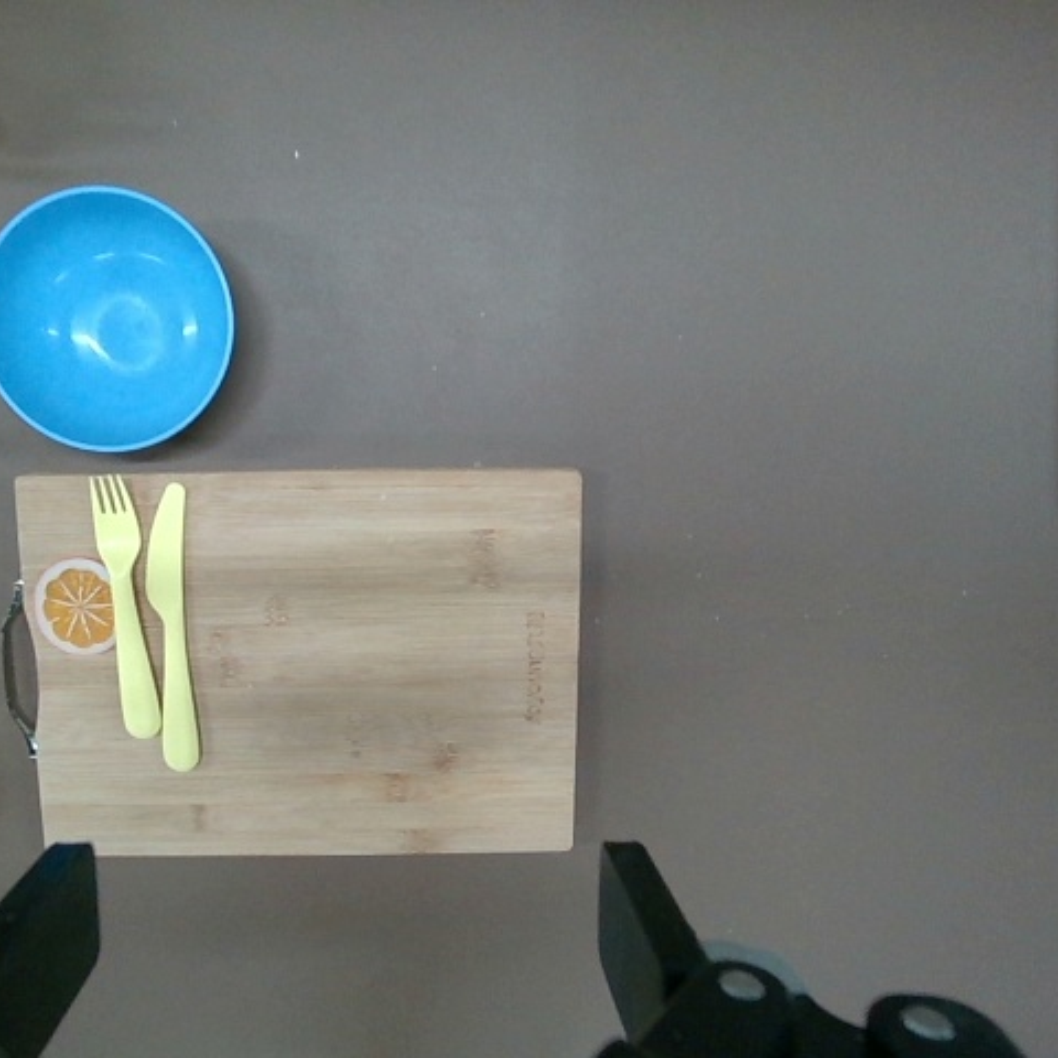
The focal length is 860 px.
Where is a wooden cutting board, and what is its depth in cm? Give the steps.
Position in the image: (384, 616)
Edge pixels: (38, 662), (576, 662)
Size in the image = 576 - 38 = 538 px
True size ≈ 32.0 cm
Distance from the camera = focal length × true size / size in the image = 860 × 32.0 / 538 = 51.2 cm
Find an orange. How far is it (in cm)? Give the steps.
Position in the image: (71, 594)
Edge pixels: (74, 558), (74, 653)
Size in the image = 653 - 558 = 95 px
True size ≈ 5.7 cm
Distance from the camera = focal length × true size / size in the image = 860 × 5.7 / 95 = 51.6 cm
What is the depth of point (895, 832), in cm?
54.1
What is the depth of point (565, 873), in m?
0.54
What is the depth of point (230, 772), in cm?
51.9
